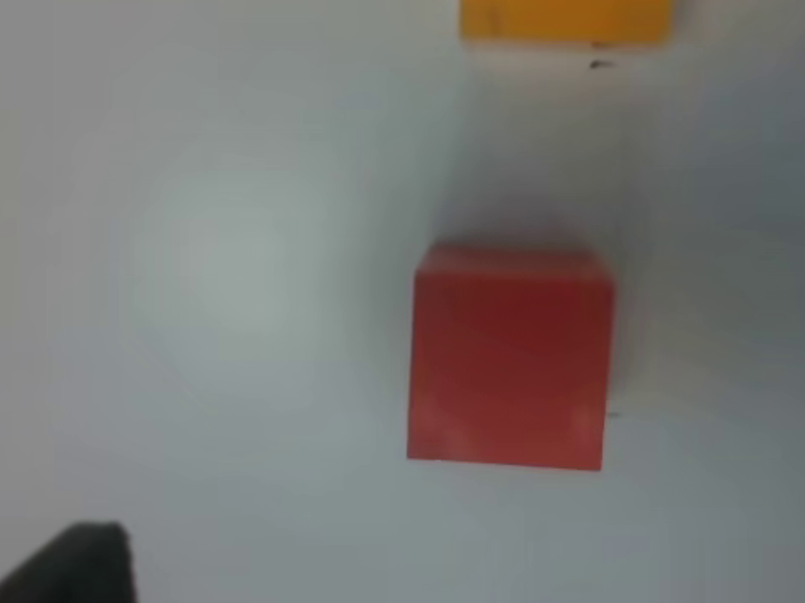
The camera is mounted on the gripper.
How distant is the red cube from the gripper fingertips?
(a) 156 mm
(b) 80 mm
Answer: b
